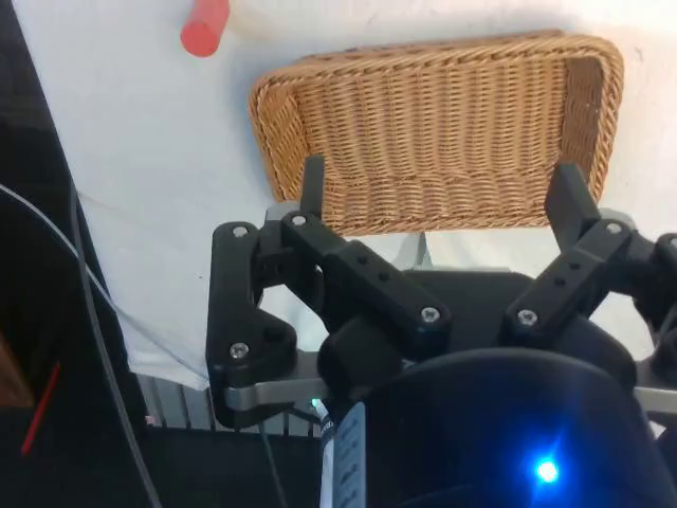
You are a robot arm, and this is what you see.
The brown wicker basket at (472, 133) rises 7cm from the table.
